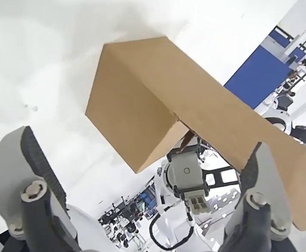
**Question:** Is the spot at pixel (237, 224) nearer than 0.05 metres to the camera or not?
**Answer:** no

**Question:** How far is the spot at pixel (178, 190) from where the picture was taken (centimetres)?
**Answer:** Estimated at 28.9 centimetres.

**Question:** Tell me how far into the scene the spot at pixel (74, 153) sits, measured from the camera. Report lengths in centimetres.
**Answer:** It's 25.2 centimetres away.

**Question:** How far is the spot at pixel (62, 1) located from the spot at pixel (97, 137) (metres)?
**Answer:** 0.184 metres or so.

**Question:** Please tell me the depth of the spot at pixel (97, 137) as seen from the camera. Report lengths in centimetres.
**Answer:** The spot at pixel (97, 137) sits about 26.9 centimetres away.

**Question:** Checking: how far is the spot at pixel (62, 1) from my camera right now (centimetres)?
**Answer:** The depth is 10.6 centimetres.

